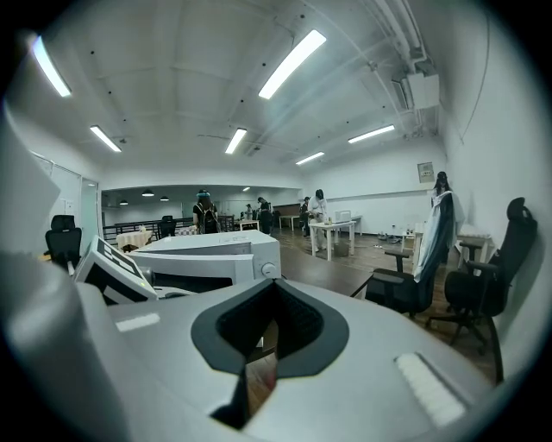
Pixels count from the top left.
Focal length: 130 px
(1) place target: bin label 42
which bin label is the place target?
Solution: Bin label 42
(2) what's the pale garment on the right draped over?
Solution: An office chair
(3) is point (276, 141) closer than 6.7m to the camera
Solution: yes
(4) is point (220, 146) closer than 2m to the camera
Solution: no
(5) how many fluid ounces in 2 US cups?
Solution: 2 US cups is 16 US fluid ounces.
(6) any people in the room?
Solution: Yes, a few in the background
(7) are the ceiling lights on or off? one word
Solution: On
